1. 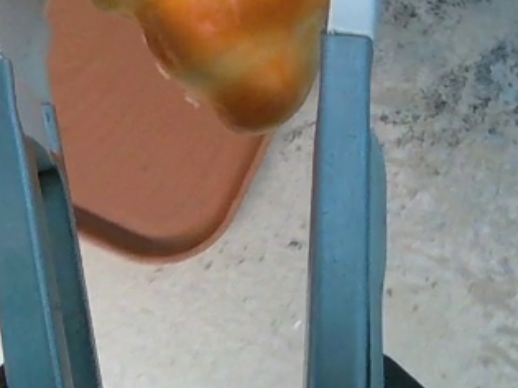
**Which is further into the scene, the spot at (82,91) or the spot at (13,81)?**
the spot at (82,91)

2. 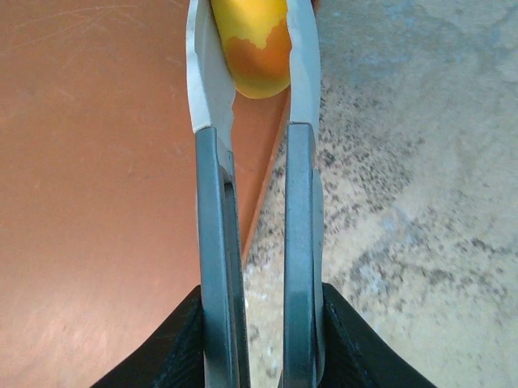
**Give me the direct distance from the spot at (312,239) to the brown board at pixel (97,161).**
about 14.6 centimetres

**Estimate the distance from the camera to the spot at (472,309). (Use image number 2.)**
about 21.5 centimetres

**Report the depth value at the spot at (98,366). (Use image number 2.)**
about 19.0 centimetres

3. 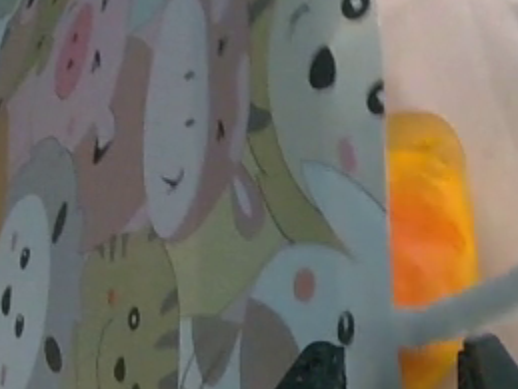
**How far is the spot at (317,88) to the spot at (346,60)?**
about 0.7 centimetres

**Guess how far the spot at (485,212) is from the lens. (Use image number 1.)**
about 29.0 centimetres

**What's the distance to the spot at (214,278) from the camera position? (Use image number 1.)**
about 27.6 centimetres

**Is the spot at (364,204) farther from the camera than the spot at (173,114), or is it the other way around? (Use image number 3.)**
the spot at (173,114)

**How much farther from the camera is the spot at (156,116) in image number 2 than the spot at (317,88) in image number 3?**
6.0 centimetres

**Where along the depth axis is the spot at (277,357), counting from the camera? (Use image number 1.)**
about 27.9 centimetres

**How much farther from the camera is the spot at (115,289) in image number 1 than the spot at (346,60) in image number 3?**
15.8 centimetres

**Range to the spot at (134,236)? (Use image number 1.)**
about 26.9 centimetres

